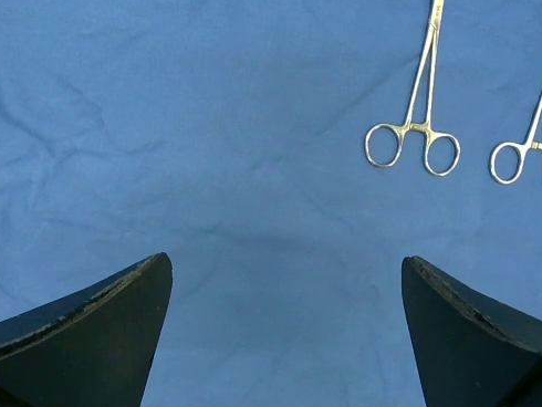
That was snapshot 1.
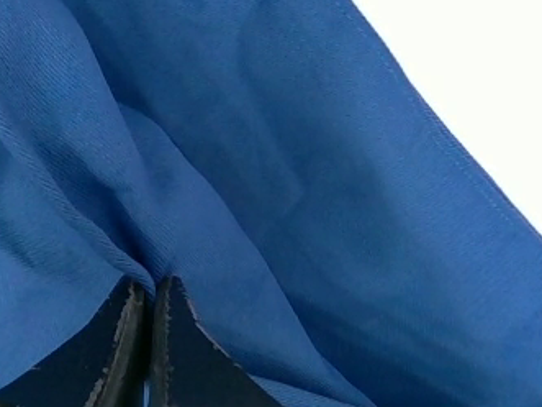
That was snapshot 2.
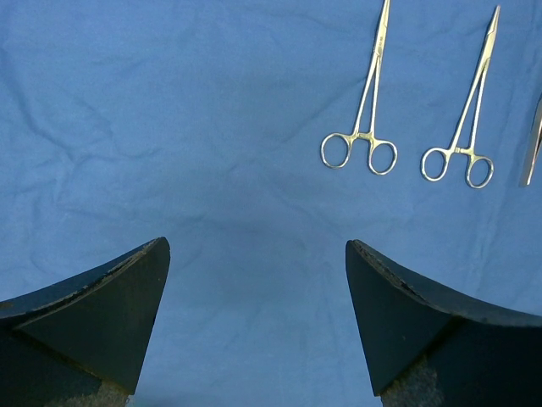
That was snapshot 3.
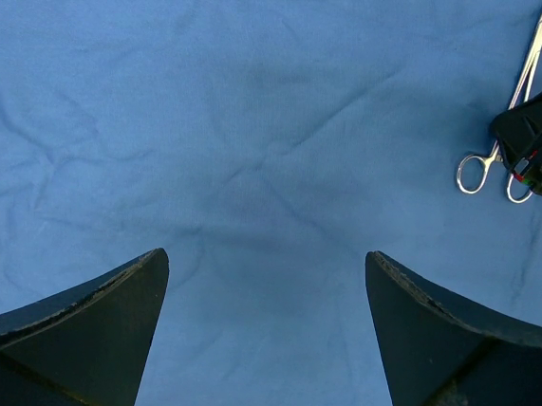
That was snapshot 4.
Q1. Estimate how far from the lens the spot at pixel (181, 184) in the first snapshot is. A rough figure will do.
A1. It's about 292mm away.

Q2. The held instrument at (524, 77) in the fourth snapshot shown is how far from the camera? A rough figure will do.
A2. Approximately 286mm.

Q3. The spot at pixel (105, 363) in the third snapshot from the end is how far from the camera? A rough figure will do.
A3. It's about 88mm away.

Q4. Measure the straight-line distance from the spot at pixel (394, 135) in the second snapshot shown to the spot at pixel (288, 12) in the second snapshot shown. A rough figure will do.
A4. Somewhere around 45mm.

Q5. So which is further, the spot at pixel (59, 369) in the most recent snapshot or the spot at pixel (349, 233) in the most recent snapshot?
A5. The spot at pixel (349, 233) in the most recent snapshot is further.

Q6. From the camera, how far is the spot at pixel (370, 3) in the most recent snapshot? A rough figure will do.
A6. That's 266mm.

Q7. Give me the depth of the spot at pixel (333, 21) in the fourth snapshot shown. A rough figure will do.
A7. Depth: 266mm.

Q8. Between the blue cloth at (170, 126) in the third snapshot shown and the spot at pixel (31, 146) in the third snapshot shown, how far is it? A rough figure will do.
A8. Straight line: 108mm.

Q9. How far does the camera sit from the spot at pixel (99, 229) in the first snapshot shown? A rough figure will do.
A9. 290mm from the camera.

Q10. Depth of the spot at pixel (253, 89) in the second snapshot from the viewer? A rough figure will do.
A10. Close to 177mm.

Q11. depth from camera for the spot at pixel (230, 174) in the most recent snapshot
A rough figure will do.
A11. Roughly 274mm from the viewpoint.

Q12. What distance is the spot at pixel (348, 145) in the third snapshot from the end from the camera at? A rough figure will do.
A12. I'd say 186mm.

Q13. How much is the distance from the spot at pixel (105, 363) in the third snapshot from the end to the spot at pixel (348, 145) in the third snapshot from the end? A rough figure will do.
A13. approx 114mm

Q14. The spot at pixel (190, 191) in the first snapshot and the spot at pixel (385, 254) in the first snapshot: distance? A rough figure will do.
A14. I get 145mm.

